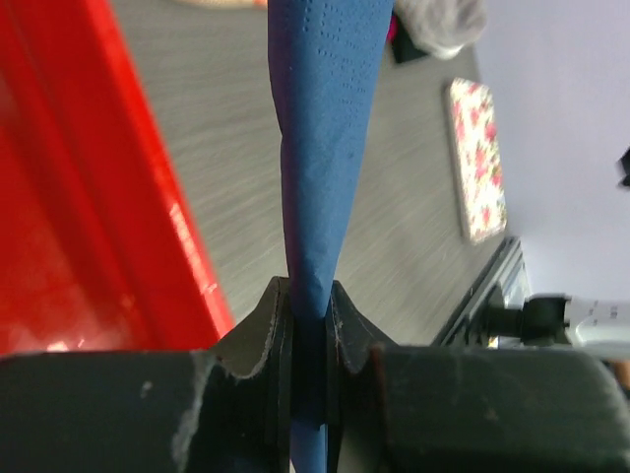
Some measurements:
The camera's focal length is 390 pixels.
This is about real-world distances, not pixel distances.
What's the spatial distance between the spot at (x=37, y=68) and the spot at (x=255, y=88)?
17.8 cm

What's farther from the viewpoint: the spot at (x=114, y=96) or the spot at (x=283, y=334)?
the spot at (x=114, y=96)

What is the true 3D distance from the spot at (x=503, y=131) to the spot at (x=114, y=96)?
87.8 cm

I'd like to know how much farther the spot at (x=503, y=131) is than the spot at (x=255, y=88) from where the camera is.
51.3 cm

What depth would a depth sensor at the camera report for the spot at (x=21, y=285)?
22.4 cm

